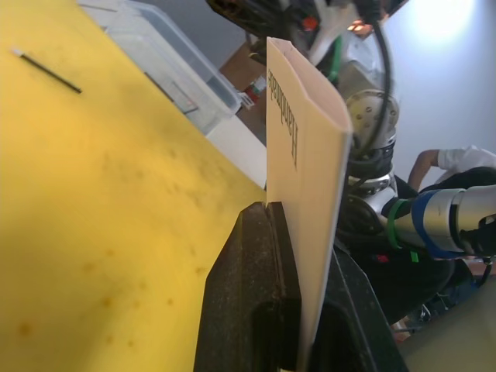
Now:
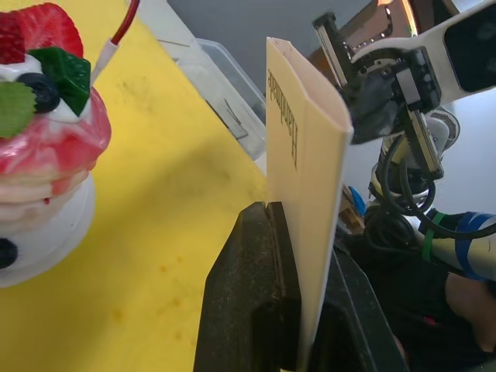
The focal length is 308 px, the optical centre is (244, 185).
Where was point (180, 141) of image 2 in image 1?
[112, 119]
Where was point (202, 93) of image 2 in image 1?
[141, 65]
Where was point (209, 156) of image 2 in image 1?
[150, 133]
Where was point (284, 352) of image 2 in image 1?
on the gripper
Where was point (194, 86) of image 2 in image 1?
[129, 57]
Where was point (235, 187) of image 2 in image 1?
[182, 165]
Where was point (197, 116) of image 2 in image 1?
[133, 90]
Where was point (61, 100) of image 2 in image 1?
out of view
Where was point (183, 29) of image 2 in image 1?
out of view
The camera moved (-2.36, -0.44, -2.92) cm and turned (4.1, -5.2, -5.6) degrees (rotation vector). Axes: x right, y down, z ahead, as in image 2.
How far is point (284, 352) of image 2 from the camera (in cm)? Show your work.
Match in image 1: it moves with the camera, so can't triangulate
Depth: about 6.2 cm
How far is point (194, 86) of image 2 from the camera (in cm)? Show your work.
Match in image 1: (129, 57)
Lens distortion: small
With the camera's turn undone = (129, 57) rotated by (-4.1, 5.2, 5.6) degrees = (174, 77)
Disparity in x = 174 - 194 = -20 px
Pixels from centre = 174 - 244 = -70 px
Depth = (focal length * move right - pixels from centre * move ahead) / disparity = (308 * (-2.36) - (-70) * (-2.92)) / (-20) = (-726.88 - 204.4) / (-20) = -931.28 / (-20) = 46.6 cm
